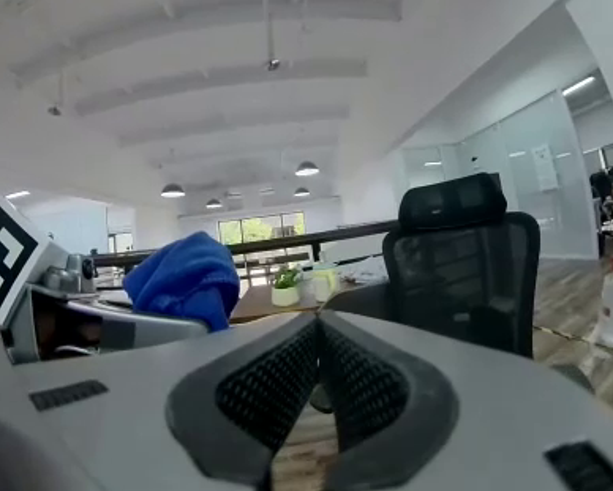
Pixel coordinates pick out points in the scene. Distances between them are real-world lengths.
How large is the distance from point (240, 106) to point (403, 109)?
3.028m

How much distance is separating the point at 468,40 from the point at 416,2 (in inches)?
42.13

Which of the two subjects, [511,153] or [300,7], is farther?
[511,153]

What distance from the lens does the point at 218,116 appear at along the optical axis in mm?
4191

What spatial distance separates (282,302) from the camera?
1100mm

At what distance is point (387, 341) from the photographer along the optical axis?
8.1 centimetres

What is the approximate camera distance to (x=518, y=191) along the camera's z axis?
2.995m

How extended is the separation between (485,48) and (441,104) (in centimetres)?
84.8

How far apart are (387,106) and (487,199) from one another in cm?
319.3

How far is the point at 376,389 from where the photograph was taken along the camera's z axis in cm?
7.2

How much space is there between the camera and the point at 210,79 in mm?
3190

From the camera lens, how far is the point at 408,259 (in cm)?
81.4

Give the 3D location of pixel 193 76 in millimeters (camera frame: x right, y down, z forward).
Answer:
(-1931, -2695, 3135)

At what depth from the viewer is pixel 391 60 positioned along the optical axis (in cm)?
259.6

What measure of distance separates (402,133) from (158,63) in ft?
12.407

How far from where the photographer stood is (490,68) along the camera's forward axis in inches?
52.34

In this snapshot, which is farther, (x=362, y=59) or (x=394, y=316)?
(x=362, y=59)

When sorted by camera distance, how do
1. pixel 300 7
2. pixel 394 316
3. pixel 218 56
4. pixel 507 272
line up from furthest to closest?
pixel 218 56 → pixel 300 7 → pixel 394 316 → pixel 507 272

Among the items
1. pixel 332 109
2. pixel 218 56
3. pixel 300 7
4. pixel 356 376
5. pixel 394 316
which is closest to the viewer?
pixel 356 376

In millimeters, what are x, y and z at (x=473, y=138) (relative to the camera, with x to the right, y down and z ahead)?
(3197, -1935, 3652)

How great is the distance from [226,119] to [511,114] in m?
5.261

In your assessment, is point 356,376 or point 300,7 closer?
point 356,376

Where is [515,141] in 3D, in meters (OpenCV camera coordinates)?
(3.338, -1.508, 2.774)
